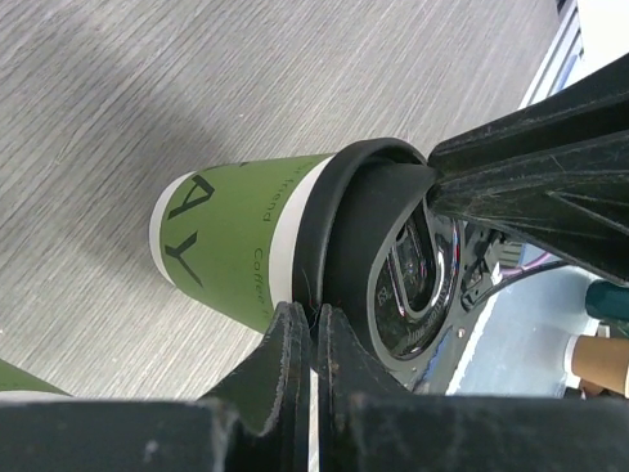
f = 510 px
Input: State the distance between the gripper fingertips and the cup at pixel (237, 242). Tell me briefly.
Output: Distance from the claw tips to the cup at pixel (237, 242) is estimated at 0.04 m.
